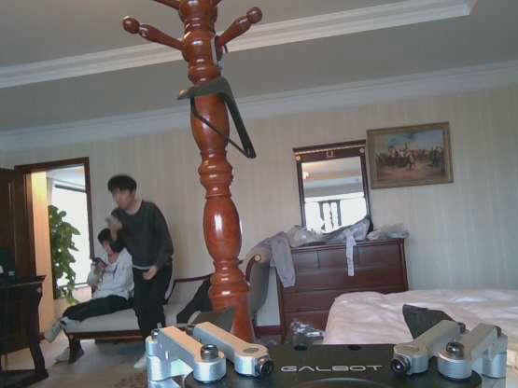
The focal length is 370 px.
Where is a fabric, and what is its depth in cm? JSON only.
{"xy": [146, 233], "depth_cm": 301.2}
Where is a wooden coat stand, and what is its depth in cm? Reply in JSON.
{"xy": [202, 47], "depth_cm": 78.3}
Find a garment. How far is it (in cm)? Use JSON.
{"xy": [150, 291], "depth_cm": 302.5}
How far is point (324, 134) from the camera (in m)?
3.84
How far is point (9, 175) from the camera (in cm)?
413.0
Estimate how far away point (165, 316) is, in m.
3.25
